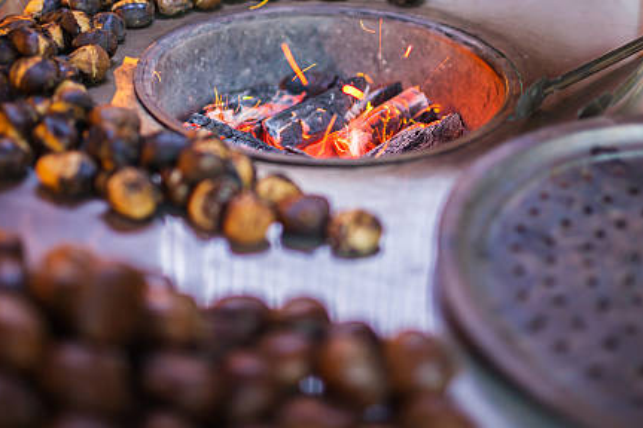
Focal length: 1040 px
length of the circular fire pit located at <328, 51>: 28 centimetres
the charred chestnut located at <67, 173> width, estimated: 3 centimetres
the burning charcoal located at <423, 137> camera depth: 73 centimetres
